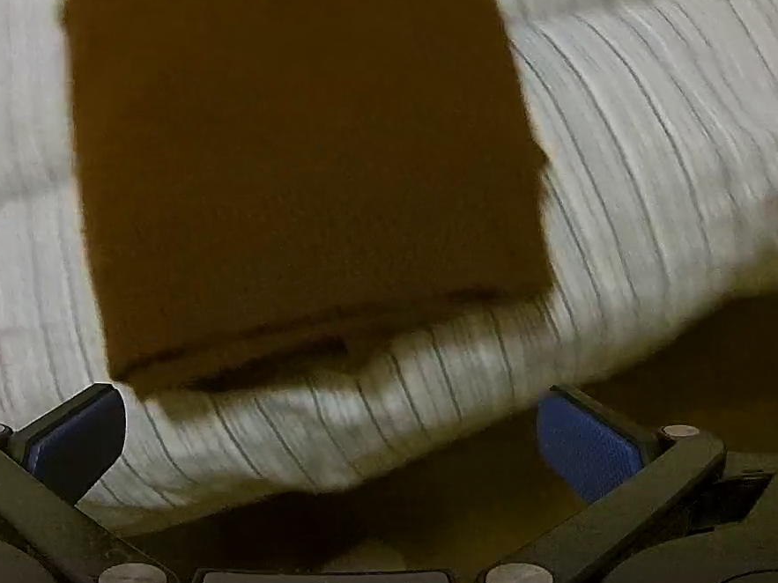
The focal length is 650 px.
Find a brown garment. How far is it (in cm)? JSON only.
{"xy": [309, 161], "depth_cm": 28.5}
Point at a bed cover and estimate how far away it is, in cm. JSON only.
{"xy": [769, 30], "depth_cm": 32.0}
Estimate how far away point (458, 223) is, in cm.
26.7
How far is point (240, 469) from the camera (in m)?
0.304
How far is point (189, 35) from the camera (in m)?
0.315
